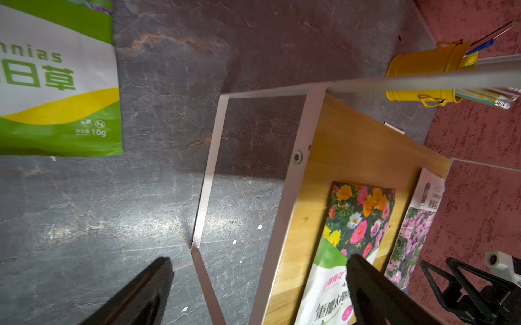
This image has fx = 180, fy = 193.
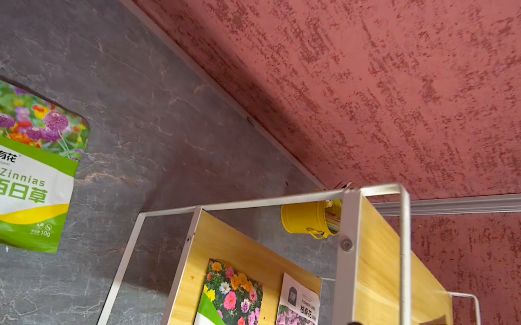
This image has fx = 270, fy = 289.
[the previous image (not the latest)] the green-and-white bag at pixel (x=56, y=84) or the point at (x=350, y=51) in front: the green-and-white bag at pixel (x=56, y=84)
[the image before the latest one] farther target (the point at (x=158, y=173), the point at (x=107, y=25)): the point at (x=158, y=173)
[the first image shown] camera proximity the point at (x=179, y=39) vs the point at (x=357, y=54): the point at (x=179, y=39)
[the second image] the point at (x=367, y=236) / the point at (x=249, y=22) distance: 41.3cm
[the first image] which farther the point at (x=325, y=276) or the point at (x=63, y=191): the point at (x=63, y=191)
